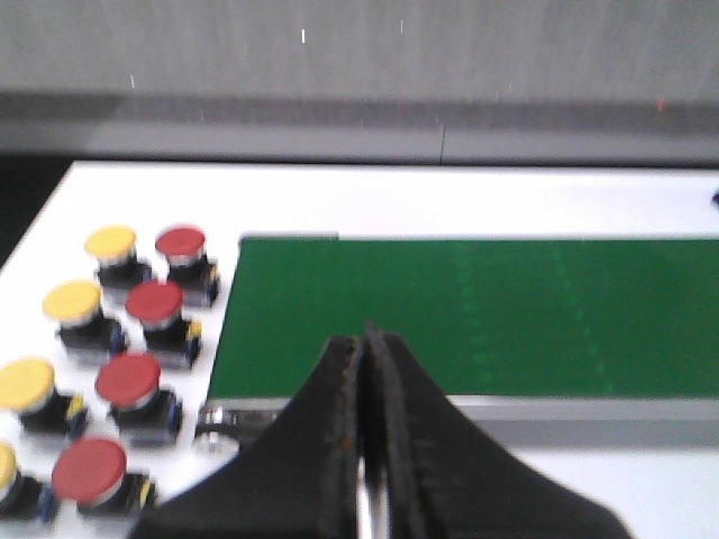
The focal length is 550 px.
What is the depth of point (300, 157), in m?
0.621
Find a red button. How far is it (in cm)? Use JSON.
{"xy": [91, 466], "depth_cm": 30.4}
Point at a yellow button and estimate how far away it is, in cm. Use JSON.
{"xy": [28, 376], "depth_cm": 34.1}
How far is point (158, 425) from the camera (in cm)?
36.1
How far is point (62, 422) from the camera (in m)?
0.362
